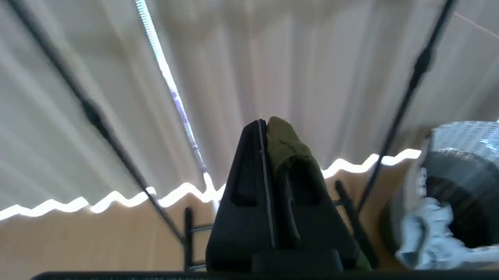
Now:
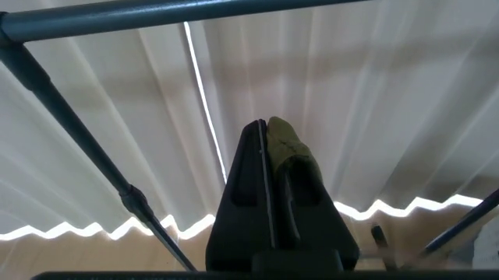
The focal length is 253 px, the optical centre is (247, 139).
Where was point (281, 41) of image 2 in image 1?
out of view
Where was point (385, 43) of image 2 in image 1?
out of view
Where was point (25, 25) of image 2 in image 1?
out of view
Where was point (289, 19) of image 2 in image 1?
out of view
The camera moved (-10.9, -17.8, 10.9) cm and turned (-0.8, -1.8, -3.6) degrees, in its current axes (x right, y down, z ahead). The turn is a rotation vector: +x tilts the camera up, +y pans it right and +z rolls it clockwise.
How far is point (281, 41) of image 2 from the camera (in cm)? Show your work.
Same point in image 1: out of view, so can't triangulate
Depth ≈ 47.7 cm
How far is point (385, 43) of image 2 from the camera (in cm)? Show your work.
Same point in image 1: out of view, so can't triangulate
Depth ≈ 48.2 cm
